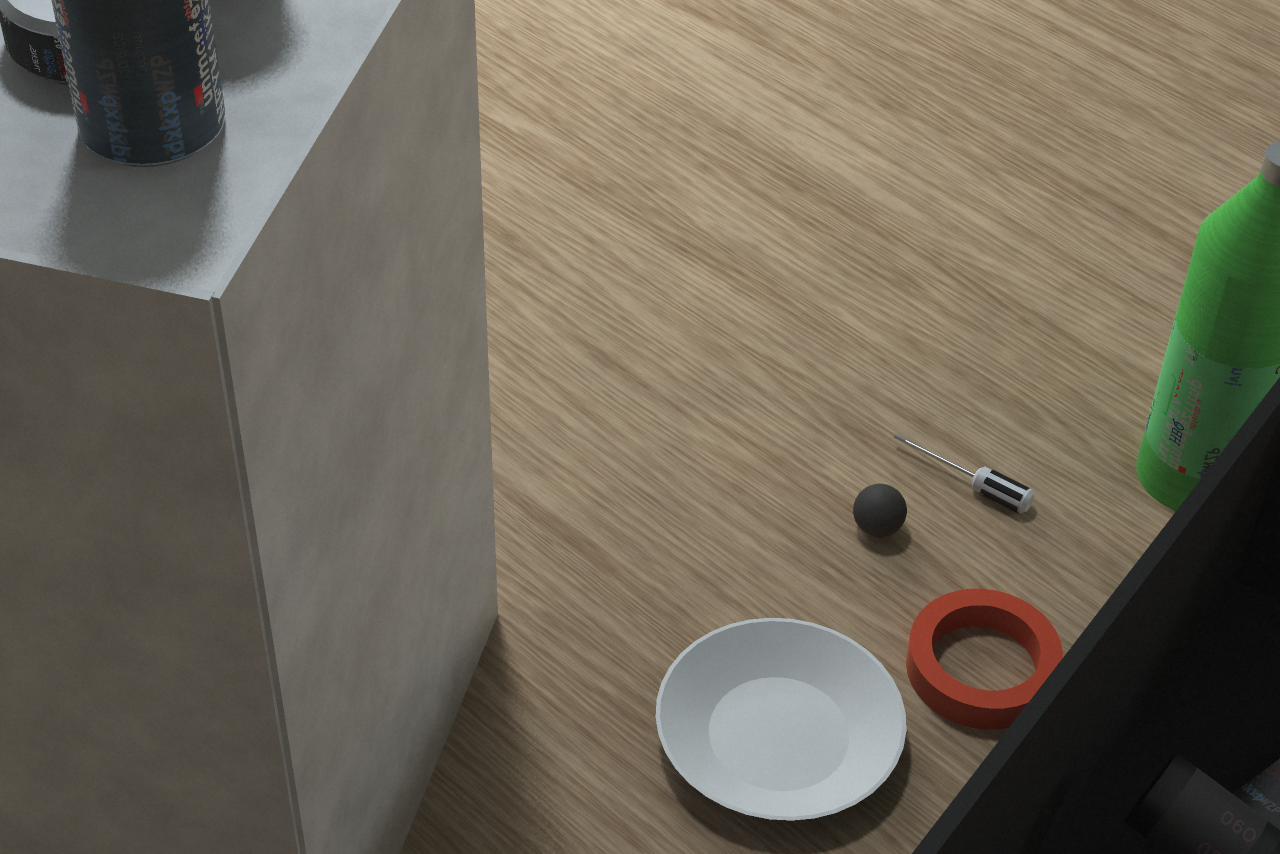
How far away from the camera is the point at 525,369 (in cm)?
173.7

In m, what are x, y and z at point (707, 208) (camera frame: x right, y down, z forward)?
(0.059, -0.189, 1.882)

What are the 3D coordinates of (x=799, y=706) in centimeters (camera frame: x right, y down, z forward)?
(11.0, 19.3, 150.2)

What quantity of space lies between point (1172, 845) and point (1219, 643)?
9.82 inches

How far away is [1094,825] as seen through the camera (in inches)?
56.70

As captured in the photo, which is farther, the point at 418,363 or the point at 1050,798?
the point at 1050,798

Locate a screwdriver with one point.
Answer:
[990, 483]

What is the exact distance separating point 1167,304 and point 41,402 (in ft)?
3.58

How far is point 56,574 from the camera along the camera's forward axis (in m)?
1.07

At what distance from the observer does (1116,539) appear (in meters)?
1.62

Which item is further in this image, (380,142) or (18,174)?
(380,142)

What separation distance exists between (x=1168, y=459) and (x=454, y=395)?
59.2 cm

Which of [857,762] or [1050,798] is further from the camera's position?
[857,762]

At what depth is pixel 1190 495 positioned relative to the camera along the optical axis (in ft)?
4.45

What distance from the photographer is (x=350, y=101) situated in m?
1.02

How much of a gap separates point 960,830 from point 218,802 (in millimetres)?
406

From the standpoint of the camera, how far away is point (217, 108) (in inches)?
38.24

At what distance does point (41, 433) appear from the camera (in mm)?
999
